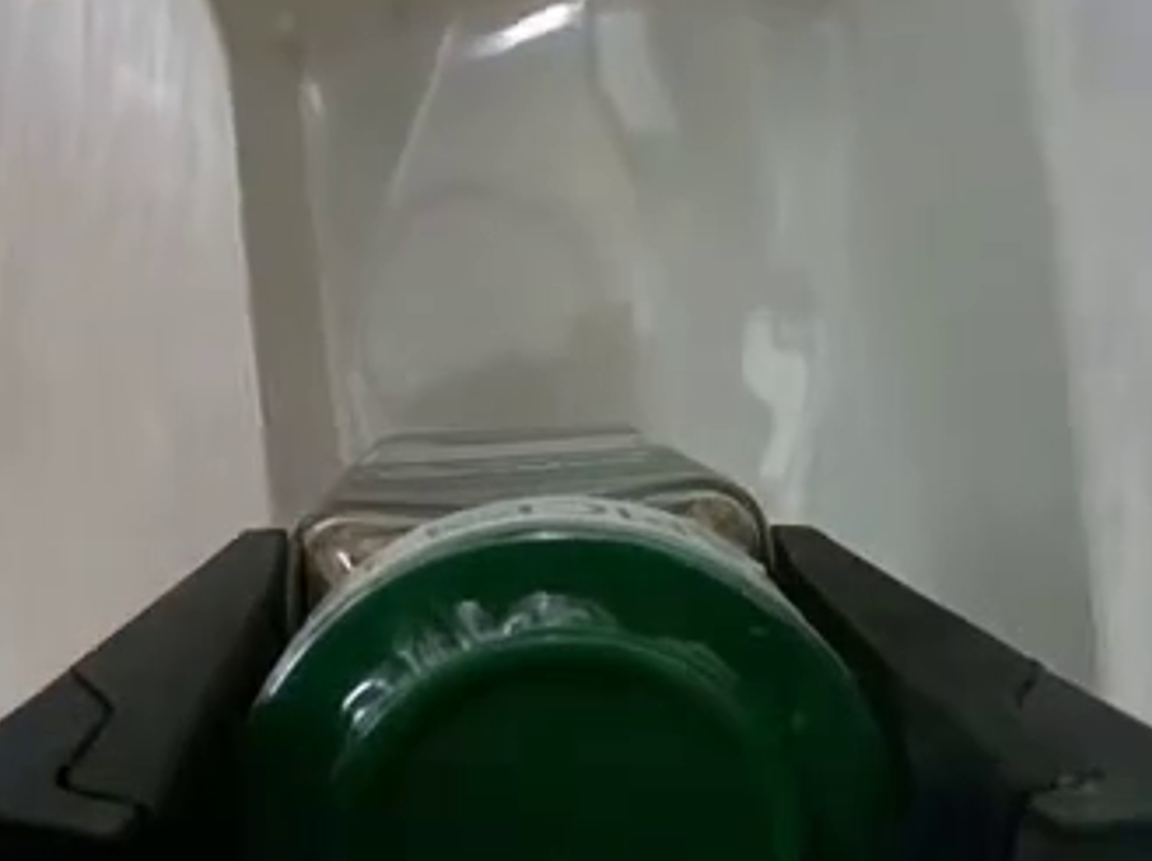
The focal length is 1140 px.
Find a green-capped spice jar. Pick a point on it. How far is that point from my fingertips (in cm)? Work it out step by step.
Where the fingertips would meet: pixel (518, 593), depth ~ 11.0 cm
Green-capped spice jar: pixel (565, 764), depth ~ 6.8 cm
Ahead = object depth - fingertip depth = 6.8 - 11.0 = -4.2 cm
Right of the fingertips ~ -0.1 cm
Down from the fingertips ~ 0.3 cm
Total distance = sqrt(ahead**2 + right**2 + down**2) = sqrt((-4.2)**2 + (-0.1)**2 + 0.3**2) = 4.2 cm
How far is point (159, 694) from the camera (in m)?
0.071
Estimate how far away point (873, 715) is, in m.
0.071
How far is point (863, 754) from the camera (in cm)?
7.0
